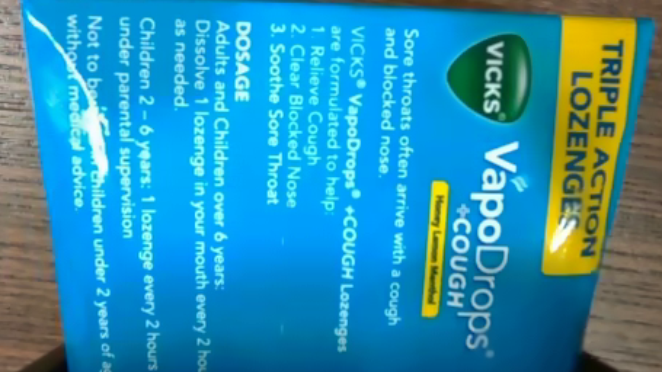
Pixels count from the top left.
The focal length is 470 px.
camera depth of point 534,332: 0.07 m.
camera range to the blue box near 335,186: 0.06 m.
real distance point 280,241 to the blue box near 335,186: 0.01 m.
